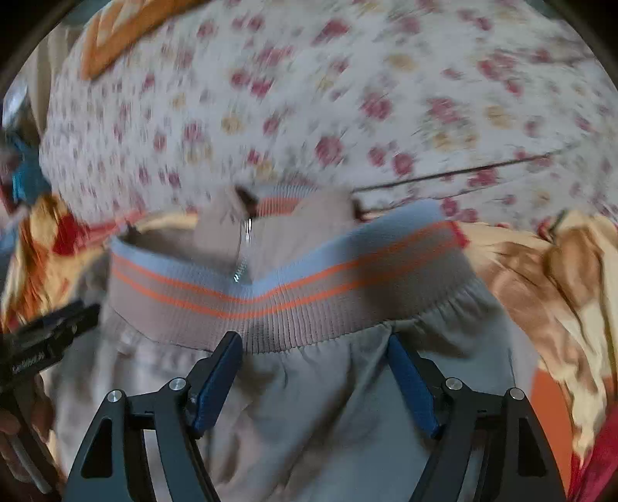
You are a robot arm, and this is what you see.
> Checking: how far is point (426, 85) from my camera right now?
0.144m
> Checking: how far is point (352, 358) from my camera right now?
0.107m
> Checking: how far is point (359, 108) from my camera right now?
0.170m
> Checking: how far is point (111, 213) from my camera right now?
0.314m
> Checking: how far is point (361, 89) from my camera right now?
0.162m
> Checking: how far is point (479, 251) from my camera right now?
0.180m
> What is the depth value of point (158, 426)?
0.049m
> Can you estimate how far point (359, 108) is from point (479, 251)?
0.168m
